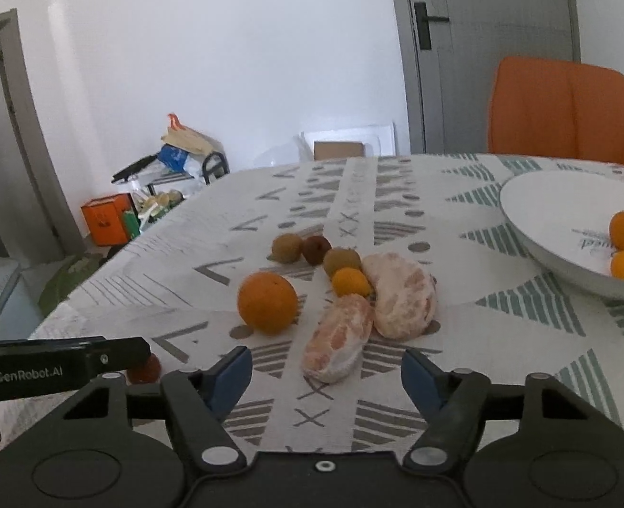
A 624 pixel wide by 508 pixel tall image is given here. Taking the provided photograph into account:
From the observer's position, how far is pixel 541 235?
26.4 centimetres

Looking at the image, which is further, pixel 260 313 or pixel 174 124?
pixel 174 124

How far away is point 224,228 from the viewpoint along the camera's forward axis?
404mm

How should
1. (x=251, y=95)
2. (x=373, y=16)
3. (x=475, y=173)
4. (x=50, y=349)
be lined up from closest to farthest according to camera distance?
1. (x=50, y=349)
2. (x=475, y=173)
3. (x=373, y=16)
4. (x=251, y=95)

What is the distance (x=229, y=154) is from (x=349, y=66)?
32.66 inches

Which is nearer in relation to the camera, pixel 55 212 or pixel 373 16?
pixel 373 16

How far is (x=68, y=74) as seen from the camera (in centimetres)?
188.1

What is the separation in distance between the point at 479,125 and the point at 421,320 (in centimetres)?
163.1

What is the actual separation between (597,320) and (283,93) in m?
1.774

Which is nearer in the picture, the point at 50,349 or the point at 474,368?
the point at 50,349

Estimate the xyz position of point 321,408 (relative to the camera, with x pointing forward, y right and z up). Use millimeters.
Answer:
(183, 5, -84)

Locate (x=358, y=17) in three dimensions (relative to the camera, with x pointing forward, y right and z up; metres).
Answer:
(1.401, 0.205, 1.113)

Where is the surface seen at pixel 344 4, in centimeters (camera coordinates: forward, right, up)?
(137.9, 14.0, 118.0)

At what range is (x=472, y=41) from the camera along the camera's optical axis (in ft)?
4.279

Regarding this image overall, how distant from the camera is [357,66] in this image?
153.7 centimetres

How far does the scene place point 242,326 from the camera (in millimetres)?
256

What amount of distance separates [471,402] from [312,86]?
179.4 centimetres

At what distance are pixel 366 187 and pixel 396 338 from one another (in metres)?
0.254

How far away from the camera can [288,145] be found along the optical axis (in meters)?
1.680

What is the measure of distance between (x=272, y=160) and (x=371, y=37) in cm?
77.3

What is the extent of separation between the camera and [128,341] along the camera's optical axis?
18.6cm

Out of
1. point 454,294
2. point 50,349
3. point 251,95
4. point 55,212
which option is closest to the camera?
point 50,349

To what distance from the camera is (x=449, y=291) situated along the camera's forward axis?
0.798 feet
